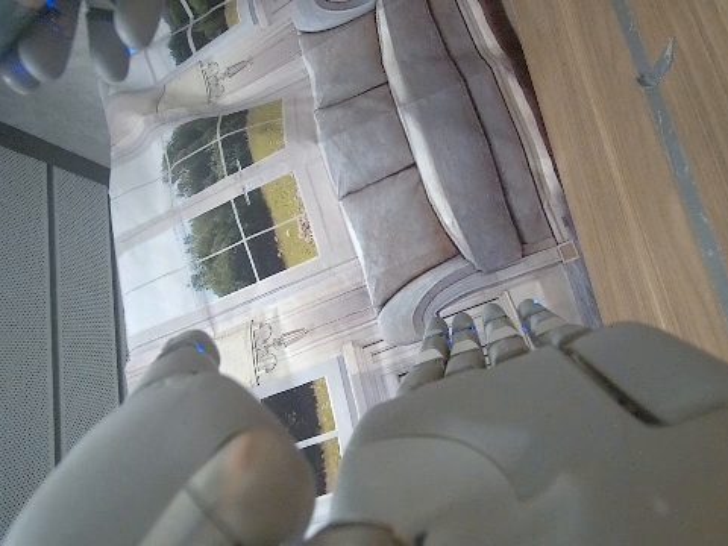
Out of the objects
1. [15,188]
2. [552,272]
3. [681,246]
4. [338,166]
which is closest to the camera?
[681,246]

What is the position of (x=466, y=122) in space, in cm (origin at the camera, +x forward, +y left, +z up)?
(57.3, -18.0, 24.0)

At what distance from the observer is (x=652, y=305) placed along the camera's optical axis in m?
0.307

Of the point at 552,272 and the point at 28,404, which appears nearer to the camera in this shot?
the point at 552,272

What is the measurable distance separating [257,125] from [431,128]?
1.158 ft

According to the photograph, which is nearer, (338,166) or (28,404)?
(338,166)

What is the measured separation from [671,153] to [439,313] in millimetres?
365

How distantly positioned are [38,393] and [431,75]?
144.6 cm

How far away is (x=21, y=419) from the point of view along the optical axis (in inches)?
45.00

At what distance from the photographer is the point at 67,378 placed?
1.254m

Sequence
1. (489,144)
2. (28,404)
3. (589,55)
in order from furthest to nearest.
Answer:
(28,404), (489,144), (589,55)

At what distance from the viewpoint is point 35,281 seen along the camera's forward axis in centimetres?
127.3

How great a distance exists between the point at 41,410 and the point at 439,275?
134.4 cm

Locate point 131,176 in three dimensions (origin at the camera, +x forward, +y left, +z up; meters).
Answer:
(0.818, 0.504, 0.194)

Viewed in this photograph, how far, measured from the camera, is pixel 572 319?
48.3 cm

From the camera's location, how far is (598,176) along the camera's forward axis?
37.1 cm

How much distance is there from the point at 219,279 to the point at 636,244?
2.227 ft

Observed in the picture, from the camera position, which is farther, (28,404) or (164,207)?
(28,404)

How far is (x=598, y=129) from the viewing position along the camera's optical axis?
1.139 ft

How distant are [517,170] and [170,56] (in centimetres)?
83.6

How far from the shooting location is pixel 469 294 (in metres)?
0.540

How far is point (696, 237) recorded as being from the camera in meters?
0.227

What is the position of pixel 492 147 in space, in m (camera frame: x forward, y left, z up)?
(0.555, -0.220, 0.195)
